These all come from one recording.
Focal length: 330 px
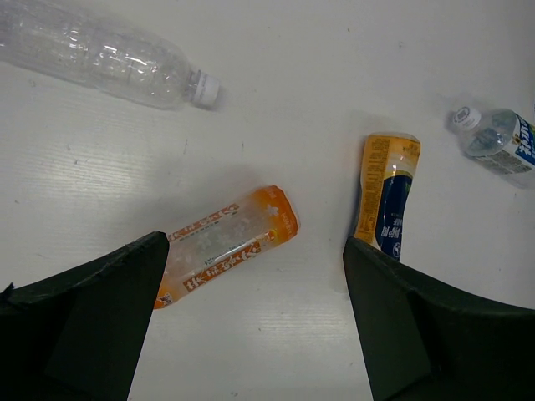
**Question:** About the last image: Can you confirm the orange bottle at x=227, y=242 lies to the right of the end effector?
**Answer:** no

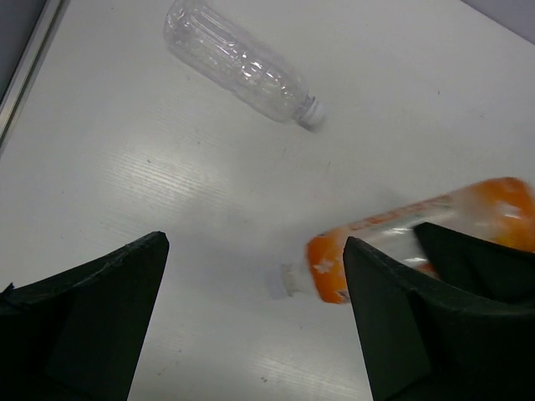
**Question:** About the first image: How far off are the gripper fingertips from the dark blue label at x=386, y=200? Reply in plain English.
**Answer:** Measured at the fingertips, my distance to the dark blue label at x=386, y=200 is 0.269 metres.

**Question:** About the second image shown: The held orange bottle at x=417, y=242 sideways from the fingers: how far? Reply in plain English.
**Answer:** Laterally, the held orange bottle at x=417, y=242 lies away from the gripper tips by 0.119 metres to the right.

